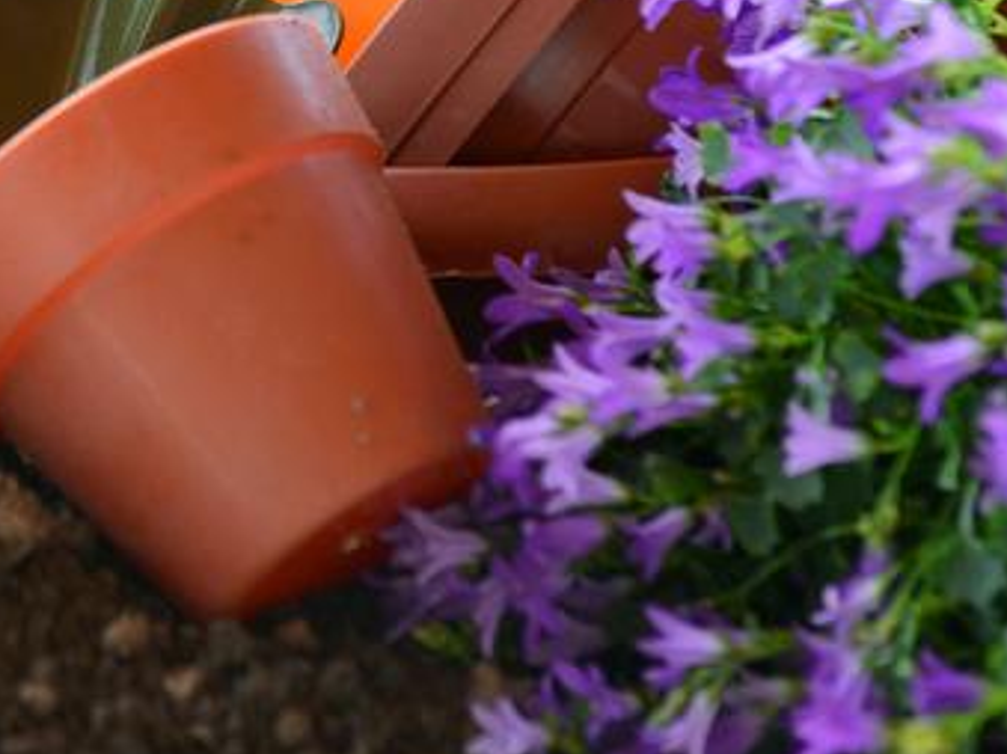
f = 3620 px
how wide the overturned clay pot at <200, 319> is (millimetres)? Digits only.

99

